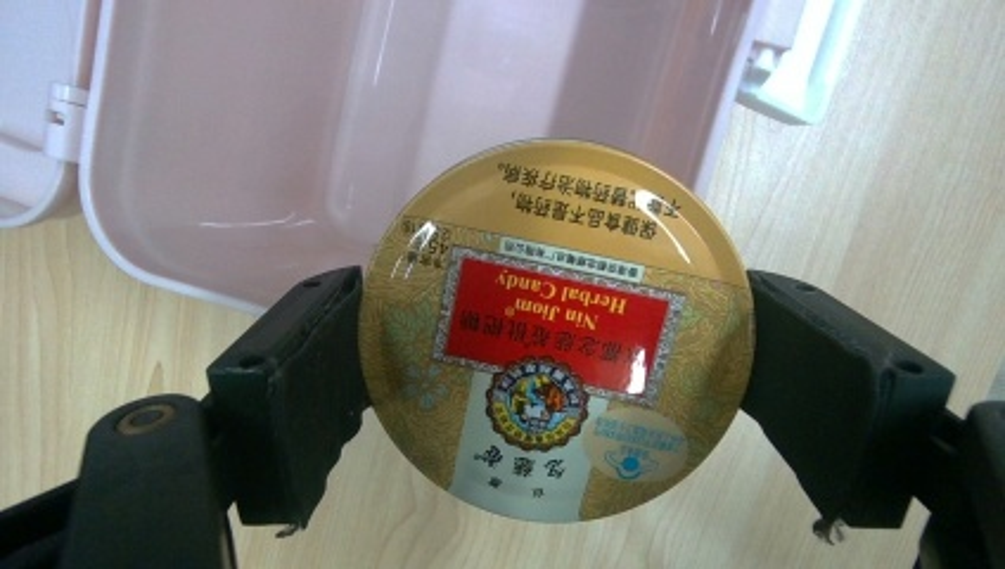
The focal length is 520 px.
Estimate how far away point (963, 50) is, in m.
0.22
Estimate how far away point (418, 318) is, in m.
0.09
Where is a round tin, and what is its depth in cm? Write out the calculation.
Pixel: (555, 314)
Endpoints: (361, 330), (750, 330)
Size in pixels = 750 - 361 = 389 px
Real size ≈ 6.7 cm
Depth = focal length · real size / size in pixels = 520 · 6.7 / 389 = 9.0 cm
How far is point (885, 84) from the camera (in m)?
0.22
